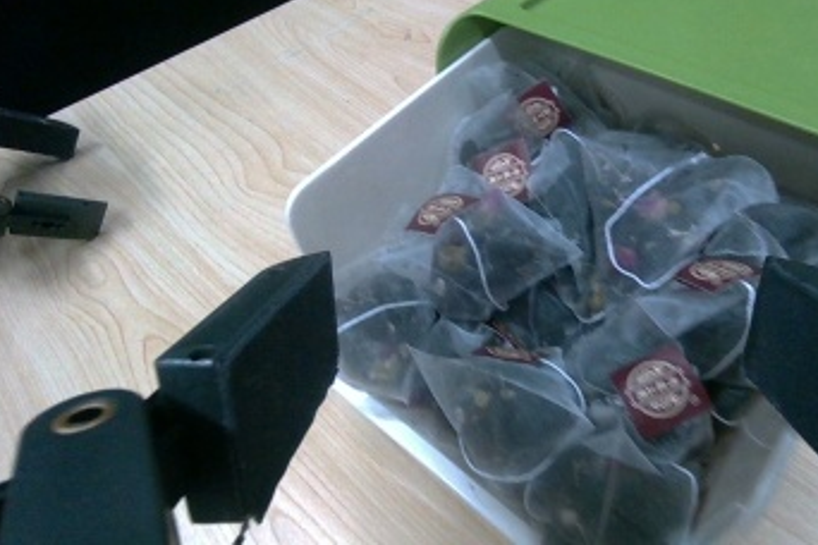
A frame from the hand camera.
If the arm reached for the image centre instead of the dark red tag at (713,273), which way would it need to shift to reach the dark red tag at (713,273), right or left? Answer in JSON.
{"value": "right"}
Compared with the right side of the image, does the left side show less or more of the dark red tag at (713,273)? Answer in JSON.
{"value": "less"}
